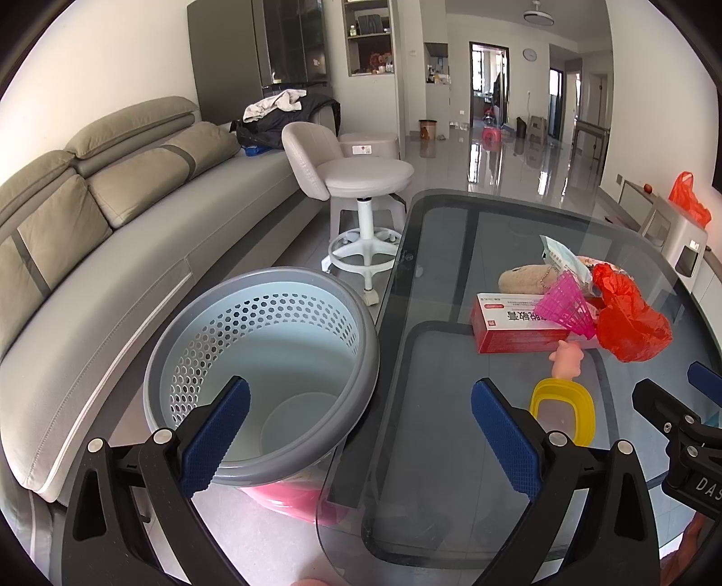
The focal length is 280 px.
Input: Could you estimate how far the surface at (351, 280) is from the camera? Answer in cm.
Output: about 103.2 centimetres
Input: From where this photo was taken, how far away is the white stool at (361, 189)? Answer in cm.
Output: about 70.9 centimetres
Input: Would you say the surface at (273, 322) lies more than 70 centimetres from where the camera is?
Output: no
Input: Estimate the distance that separates the white stool at (361, 189) and the grey perforated bin at (266, 370). Answer in cm.
Output: about 52.9 centimetres
Input: Which is further off, the surface at (284, 209) or the grey perforated bin at (266, 370)?
Output: the surface at (284, 209)
Input: the depth at the surface at (301, 176)? Answer in cm.
Output: about 69.5 centimetres
Input: Can you estimate how far the surface at (201, 338) is from the surface at (284, 209)? Answer in cm.
Output: about 70.6 centimetres
Input: Compared with the surface at (579, 192), is the surface at (335, 74) closer to the camera?
Output: yes
